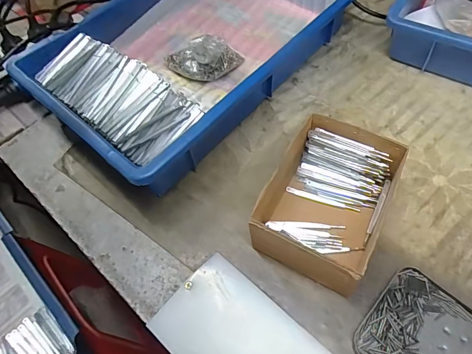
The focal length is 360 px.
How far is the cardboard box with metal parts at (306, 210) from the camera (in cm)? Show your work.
Opposite edges: (356, 126), (297, 272)
Physical span ≈ 16.4 cm
Apparent span = √((356 − 297)² + (272 − 126)²) = 157 px
Depth = focal length × physical span / apparent span = 360 × 16.4 / 157 = 37.6 cm
